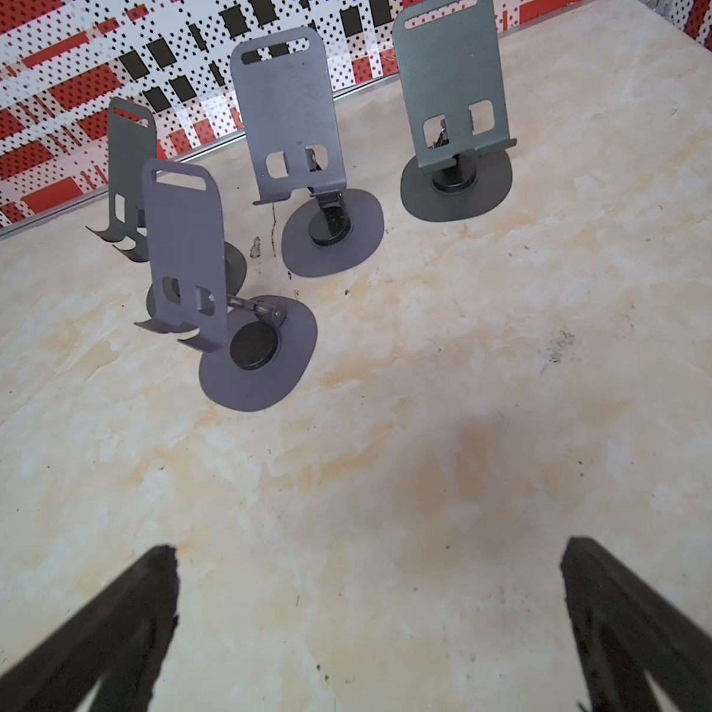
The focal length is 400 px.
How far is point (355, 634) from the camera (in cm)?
18.2
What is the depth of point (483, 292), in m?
0.250
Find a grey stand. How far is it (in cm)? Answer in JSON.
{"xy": [456, 179], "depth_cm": 29.5}
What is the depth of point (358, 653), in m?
0.178
